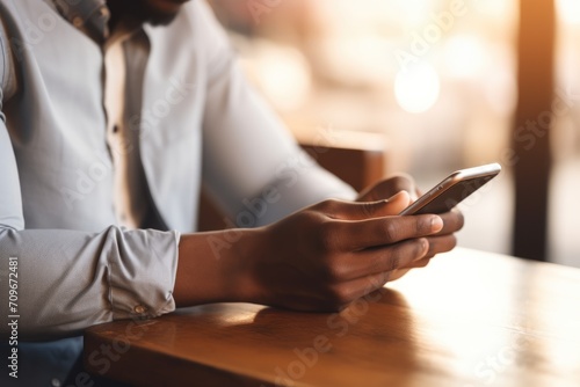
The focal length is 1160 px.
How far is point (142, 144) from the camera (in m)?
1.098
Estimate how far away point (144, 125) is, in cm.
109.8
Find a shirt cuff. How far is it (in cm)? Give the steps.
Pixel: (142, 272)
Endpoints: (136, 318), (147, 229)
Apparent size = √((147 - 136)² + (318 - 229)²) = 90 px
Physical size ≈ 6.4 cm
Depth = focal length · physical size / apparent size = 1160 · 6.4 / 90 = 82.5 cm
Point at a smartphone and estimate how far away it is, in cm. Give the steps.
Pixel: (452, 190)
Endpoints: (400, 214), (499, 165)
Apparent size = √((499 - 400)² + (214 - 165)²) = 110 px
Physical size ≈ 8.1 cm
Depth = focal length · physical size / apparent size = 1160 · 8.1 / 110 = 85.4 cm
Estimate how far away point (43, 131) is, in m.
0.969
